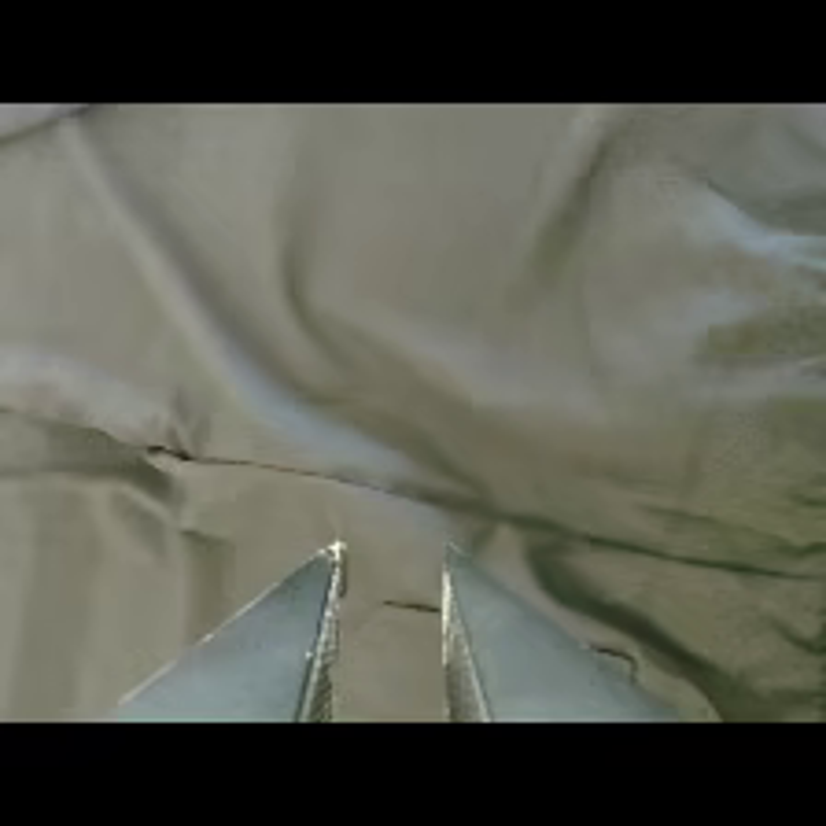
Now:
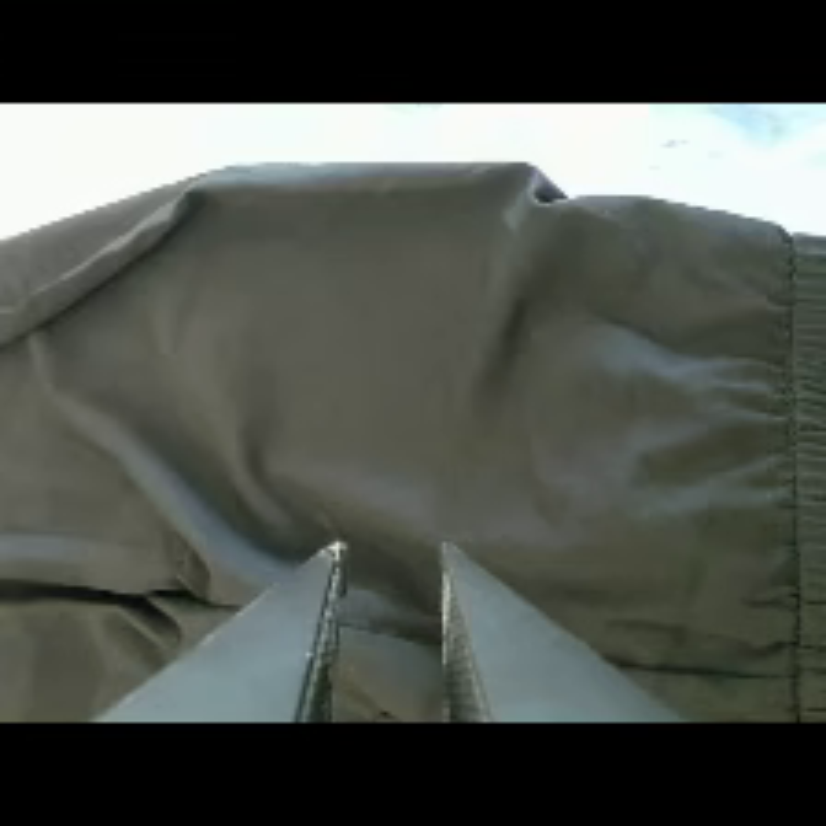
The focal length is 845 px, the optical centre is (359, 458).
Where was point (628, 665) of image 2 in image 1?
[645, 552]
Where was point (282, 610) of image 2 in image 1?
on the gripper
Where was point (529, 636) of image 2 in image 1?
on the gripper
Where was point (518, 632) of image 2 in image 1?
on the gripper
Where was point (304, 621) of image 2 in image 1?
on the gripper
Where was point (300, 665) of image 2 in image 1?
on the gripper
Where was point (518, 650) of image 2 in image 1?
on the gripper
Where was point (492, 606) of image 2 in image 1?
on the gripper
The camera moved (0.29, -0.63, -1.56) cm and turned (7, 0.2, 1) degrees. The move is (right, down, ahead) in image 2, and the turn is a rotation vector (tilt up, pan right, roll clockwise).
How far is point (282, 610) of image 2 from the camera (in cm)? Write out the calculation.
In image 1: it moves with the camera, so can't triangulate
Depth by eye ≈ 13.3 cm
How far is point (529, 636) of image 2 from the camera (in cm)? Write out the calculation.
In image 1: it moves with the camera, so can't triangulate
Depth by eye ≈ 12.3 cm
